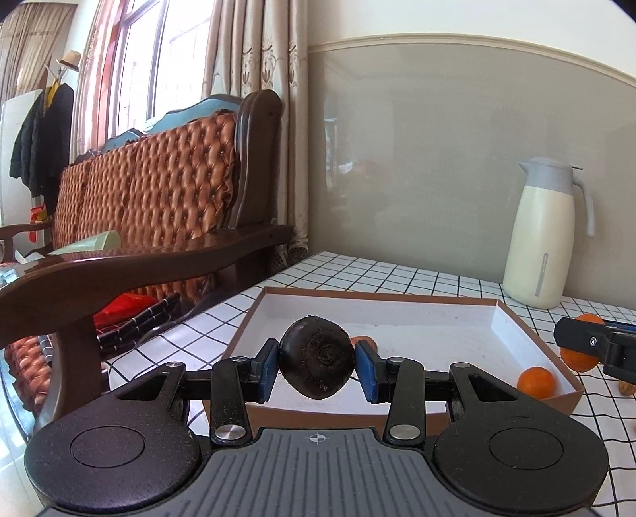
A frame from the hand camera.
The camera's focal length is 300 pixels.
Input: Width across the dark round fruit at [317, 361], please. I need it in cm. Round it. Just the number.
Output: 4
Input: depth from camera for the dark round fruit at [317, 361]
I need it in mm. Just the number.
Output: 135
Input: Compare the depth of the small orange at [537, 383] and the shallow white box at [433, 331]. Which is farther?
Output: shallow white box
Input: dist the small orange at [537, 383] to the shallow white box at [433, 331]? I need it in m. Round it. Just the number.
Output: 0.17
